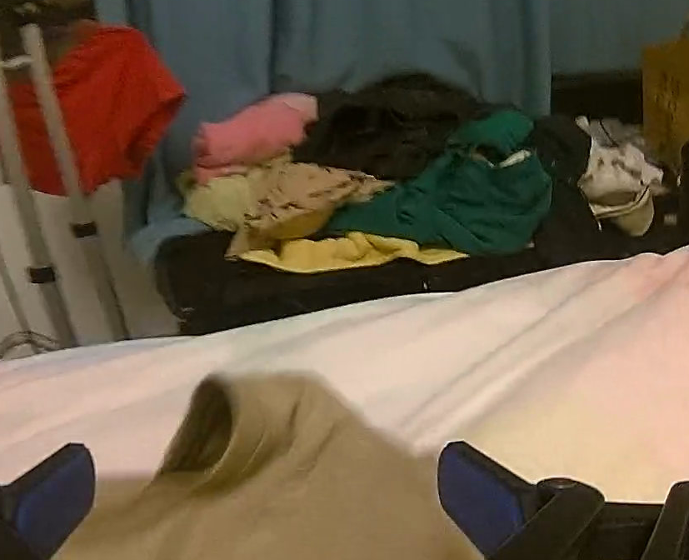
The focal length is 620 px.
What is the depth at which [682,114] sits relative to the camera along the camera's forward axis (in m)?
1.133

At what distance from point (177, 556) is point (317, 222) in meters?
0.756

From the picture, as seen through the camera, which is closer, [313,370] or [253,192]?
[313,370]

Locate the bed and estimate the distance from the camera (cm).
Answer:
[633, 355], 34.2 cm

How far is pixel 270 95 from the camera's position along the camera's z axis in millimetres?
1112

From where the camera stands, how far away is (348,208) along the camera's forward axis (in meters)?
0.967

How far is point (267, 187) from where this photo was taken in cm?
97.7

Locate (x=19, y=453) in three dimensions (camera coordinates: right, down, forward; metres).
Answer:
(-0.197, 0.106, 0.329)

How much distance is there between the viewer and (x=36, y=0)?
805 millimetres

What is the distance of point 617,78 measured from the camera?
1262 mm

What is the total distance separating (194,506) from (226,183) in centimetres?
81.5

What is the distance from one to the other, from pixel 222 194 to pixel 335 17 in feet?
1.348

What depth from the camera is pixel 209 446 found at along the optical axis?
0.869ft

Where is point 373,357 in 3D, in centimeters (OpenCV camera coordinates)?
(1.9, 4.9, 38.6)

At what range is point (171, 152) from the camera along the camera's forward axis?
1.085 meters

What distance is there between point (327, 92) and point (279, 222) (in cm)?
34.7

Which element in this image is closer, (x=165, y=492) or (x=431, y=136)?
(x=165, y=492)

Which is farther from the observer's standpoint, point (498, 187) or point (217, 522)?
point (498, 187)
